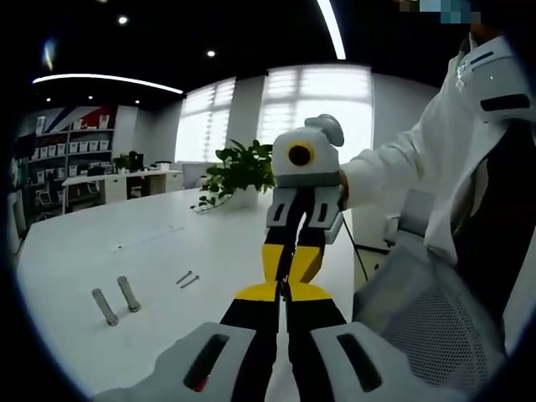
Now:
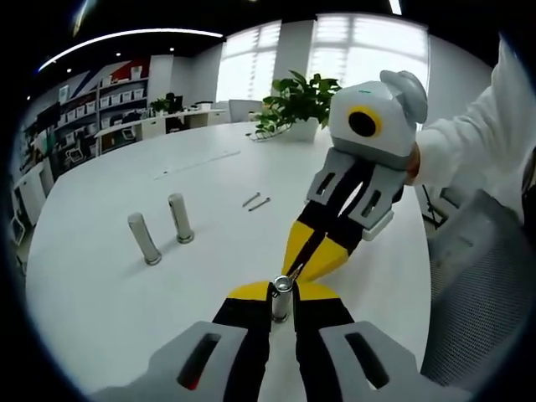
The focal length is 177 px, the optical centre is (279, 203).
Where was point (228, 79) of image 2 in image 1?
[185, 139]
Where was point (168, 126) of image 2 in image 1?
[129, 185]
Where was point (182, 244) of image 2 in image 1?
[133, 312]
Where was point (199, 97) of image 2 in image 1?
[159, 156]
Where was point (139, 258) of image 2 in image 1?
[102, 319]
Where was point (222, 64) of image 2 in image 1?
[181, 123]
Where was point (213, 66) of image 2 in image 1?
[172, 124]
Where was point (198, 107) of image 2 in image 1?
[157, 167]
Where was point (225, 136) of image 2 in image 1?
[174, 208]
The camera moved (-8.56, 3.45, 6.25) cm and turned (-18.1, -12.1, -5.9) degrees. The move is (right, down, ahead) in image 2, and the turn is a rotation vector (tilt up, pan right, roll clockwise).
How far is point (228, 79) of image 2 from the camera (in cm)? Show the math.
Match in image 1: (185, 139)
Lens distortion: too large to triangulate
Estimated depth ≈ 317.4 cm
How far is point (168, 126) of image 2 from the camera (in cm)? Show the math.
Match in image 1: (129, 185)
Lens distortion: too large to triangulate
Estimated depth ≈ 297.9 cm
